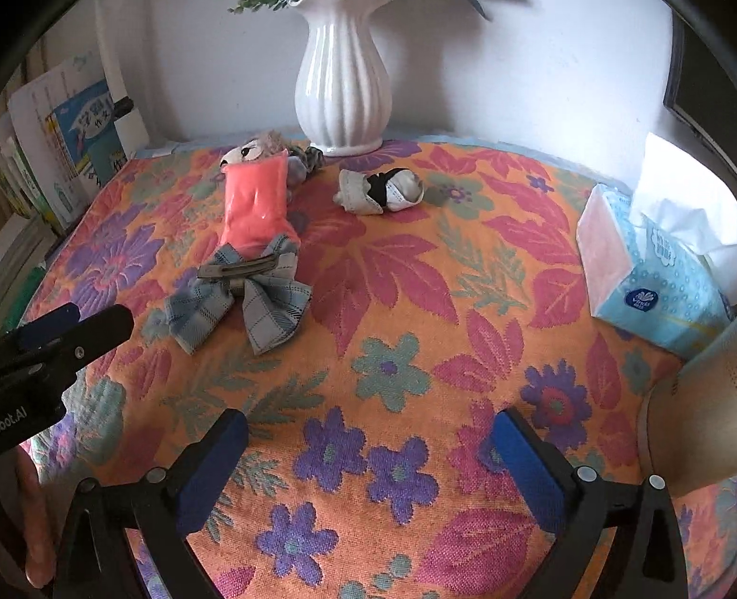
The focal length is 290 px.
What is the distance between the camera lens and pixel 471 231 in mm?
182

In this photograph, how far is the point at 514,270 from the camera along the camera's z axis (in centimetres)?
15.9

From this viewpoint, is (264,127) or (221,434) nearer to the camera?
(221,434)

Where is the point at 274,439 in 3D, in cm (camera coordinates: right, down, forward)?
(-3.8, 5.5, 10.3)

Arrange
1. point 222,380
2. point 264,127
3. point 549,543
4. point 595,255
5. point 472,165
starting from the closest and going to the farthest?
1. point 549,543
2. point 222,380
3. point 595,255
4. point 472,165
5. point 264,127

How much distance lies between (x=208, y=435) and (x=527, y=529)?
12.5 centimetres

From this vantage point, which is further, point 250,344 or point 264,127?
point 264,127

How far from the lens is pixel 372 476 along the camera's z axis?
0.095 meters

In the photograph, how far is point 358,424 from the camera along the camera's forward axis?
10.8cm

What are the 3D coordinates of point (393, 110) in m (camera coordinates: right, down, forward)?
(0.031, -0.245, 0.321)

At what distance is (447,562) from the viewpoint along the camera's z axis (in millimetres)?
71

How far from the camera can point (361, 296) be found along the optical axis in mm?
148

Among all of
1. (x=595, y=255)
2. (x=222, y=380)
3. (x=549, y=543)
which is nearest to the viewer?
(x=549, y=543)

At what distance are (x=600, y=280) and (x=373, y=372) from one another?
14.1 cm

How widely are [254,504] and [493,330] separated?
132 millimetres

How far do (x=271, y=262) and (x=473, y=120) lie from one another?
32.7 centimetres

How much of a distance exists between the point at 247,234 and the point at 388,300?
0.309 ft

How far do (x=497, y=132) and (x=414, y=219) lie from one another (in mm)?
251

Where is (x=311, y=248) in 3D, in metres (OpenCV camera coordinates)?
(-0.034, -0.031, 0.173)

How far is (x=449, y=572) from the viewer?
0.068 metres

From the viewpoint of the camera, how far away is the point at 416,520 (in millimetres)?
83

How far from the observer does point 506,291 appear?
149 mm

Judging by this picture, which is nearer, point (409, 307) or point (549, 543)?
point (549, 543)
